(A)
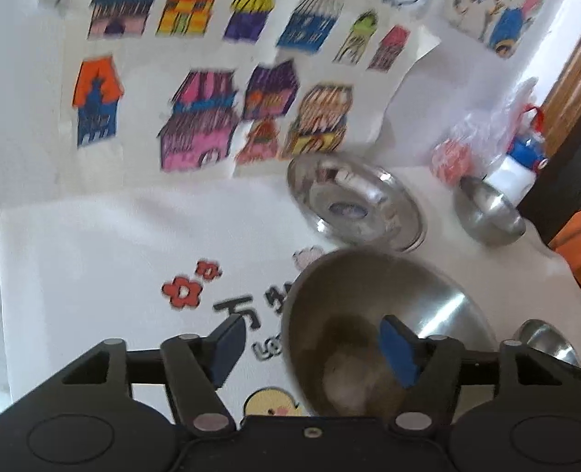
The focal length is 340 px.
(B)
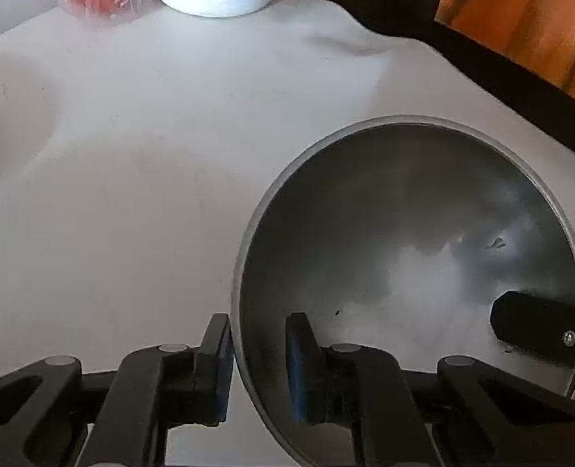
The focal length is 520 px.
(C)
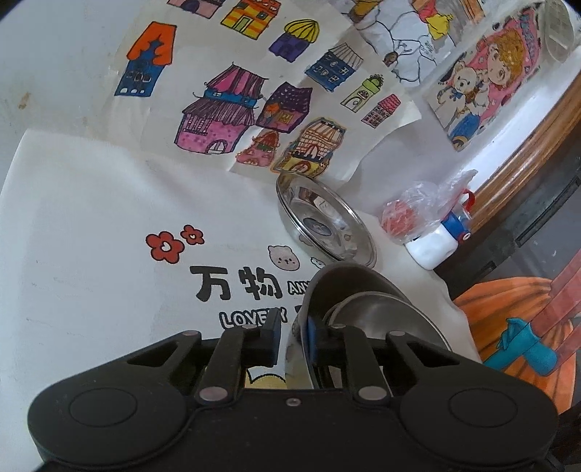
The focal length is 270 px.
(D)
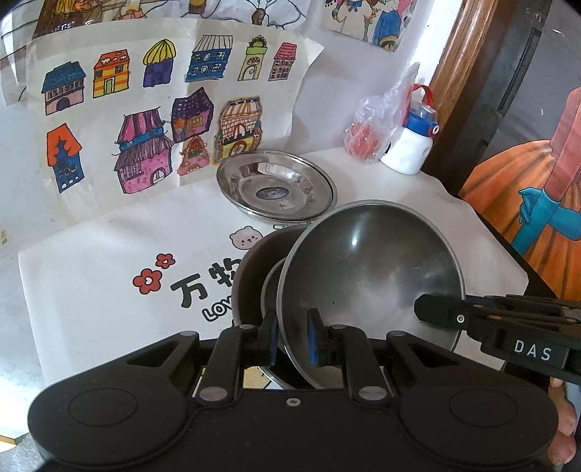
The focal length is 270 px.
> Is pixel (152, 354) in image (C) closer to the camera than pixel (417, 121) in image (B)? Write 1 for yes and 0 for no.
1
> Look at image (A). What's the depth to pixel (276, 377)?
9.3 in.
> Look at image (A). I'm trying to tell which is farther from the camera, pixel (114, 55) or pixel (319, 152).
Pixel (319, 152).
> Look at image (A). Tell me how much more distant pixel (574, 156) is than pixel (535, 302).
8.9 in.
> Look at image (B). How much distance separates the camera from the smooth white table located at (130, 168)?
11.9 in.
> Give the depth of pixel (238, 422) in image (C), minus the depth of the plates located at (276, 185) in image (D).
-13.5 in.
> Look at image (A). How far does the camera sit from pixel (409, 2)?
11.8 in.
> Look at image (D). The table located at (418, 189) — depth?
20.5 in.
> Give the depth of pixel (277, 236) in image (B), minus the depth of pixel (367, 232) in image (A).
-8.2 in.
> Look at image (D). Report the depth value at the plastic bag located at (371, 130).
18.8 in.
